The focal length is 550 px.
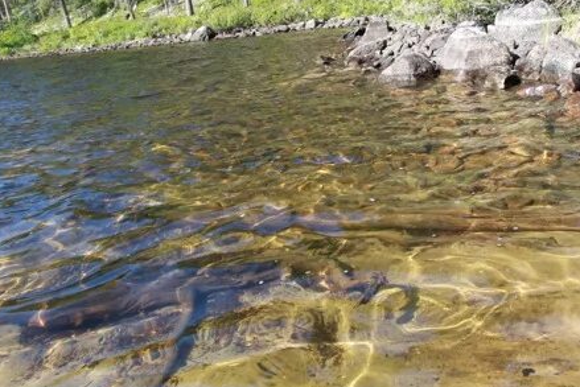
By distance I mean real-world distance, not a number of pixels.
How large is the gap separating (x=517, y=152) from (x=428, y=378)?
13.0ft

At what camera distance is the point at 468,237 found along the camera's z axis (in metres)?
4.03

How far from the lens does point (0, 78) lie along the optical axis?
87.8 ft

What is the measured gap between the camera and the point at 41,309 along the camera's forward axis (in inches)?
157

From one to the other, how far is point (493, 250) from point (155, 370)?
231 centimetres

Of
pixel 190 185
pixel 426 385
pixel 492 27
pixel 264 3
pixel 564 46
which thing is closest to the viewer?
pixel 426 385

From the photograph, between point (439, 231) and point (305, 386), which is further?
point (439, 231)

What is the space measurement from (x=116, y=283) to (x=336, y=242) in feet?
5.24

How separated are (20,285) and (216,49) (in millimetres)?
22094

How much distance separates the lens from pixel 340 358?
9.61 ft

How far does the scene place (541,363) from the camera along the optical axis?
8.47ft

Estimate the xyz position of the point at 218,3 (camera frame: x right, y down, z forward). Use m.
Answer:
(-5.14, -14.56, 42.22)

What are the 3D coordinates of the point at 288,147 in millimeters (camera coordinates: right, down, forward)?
(32, -622, 7314)

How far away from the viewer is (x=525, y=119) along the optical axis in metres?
7.19

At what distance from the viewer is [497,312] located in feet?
10.1

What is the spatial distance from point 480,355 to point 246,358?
1.24 m

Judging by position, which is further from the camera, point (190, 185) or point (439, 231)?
point (190, 185)

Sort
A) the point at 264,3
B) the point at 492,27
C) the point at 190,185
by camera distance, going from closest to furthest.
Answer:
the point at 190,185
the point at 492,27
the point at 264,3

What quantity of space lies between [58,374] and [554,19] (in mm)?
11259

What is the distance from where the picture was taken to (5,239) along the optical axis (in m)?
5.48

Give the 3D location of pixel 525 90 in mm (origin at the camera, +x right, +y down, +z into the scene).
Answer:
(4024, -1750, 8737)

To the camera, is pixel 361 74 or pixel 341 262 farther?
pixel 361 74

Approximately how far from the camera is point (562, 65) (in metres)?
8.84
